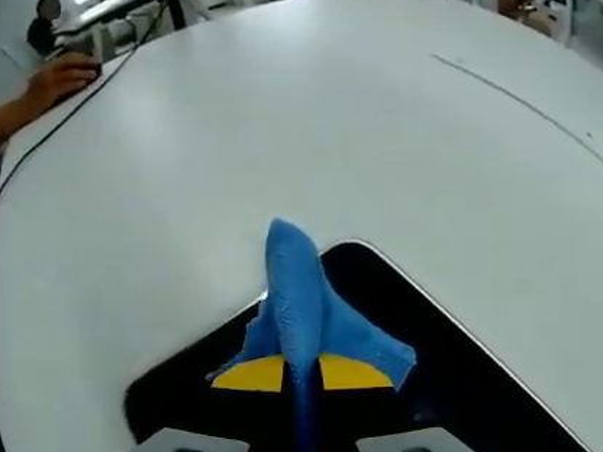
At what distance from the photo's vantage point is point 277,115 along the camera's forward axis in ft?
0.850

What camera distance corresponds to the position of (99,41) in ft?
4.046

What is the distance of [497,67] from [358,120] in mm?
290

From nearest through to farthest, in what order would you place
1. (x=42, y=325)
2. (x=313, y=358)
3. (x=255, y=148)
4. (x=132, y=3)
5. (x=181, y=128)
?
(x=313, y=358), (x=42, y=325), (x=255, y=148), (x=181, y=128), (x=132, y=3)

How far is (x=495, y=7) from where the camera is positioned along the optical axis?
1.240 meters

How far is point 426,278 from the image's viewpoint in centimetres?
15.6

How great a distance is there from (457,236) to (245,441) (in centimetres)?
16.2

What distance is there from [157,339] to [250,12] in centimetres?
65.6

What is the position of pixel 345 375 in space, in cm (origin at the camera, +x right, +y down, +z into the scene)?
(1.5, 4.8, 9.0)

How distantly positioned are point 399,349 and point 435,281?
5.1 cm

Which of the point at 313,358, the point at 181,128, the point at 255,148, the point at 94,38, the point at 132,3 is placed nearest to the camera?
the point at 313,358

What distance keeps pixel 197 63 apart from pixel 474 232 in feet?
1.278

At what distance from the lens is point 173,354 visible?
0.452 ft

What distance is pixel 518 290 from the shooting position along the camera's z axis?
5.71 inches

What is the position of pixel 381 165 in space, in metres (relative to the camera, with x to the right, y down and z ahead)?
(0.058, -0.043, 0.211)

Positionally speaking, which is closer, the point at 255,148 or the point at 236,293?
the point at 236,293

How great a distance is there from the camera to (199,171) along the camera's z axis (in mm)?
219

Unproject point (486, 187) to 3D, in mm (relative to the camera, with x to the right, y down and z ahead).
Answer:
(135, -27, 194)

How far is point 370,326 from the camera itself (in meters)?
0.120

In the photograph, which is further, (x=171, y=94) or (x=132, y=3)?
(x=132, y=3)

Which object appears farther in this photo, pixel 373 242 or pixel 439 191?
pixel 439 191

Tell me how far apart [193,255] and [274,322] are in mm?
81

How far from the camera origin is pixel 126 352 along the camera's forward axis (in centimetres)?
13.7
